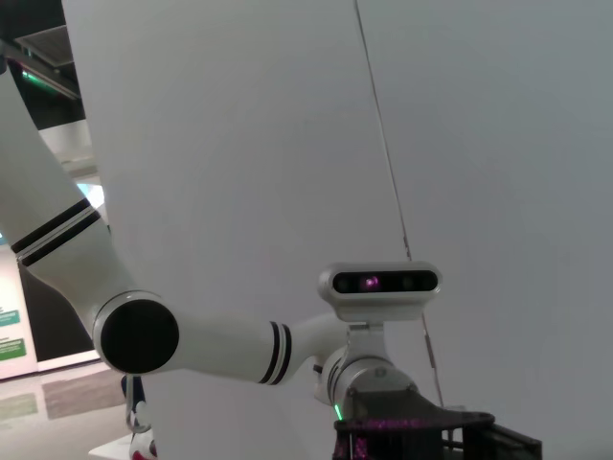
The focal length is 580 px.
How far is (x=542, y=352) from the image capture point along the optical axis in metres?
0.786

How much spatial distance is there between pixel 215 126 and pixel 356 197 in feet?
0.747

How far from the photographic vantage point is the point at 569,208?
0.782m

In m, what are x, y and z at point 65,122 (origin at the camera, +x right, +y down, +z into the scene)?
(-2.007, -0.886, 4.752)

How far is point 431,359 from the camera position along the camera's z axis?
79.9 cm

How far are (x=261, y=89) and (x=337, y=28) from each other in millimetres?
136

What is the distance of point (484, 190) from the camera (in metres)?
0.794

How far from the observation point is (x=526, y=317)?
788 mm

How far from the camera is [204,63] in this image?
33.09 inches

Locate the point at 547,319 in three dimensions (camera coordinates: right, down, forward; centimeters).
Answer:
(31.5, 11.9, 78.5)

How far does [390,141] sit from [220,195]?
0.252 m

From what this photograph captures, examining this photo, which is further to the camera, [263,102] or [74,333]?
[74,333]

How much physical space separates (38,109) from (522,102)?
15.701 ft

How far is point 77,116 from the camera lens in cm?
474.2

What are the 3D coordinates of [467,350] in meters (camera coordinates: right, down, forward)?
(0.212, 0.163, 0.796)

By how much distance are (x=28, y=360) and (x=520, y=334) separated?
3.989 meters

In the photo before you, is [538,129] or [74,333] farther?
[74,333]

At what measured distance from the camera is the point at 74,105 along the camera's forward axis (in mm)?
4740

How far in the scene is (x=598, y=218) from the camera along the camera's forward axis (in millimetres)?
779

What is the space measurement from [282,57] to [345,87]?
0.101 m
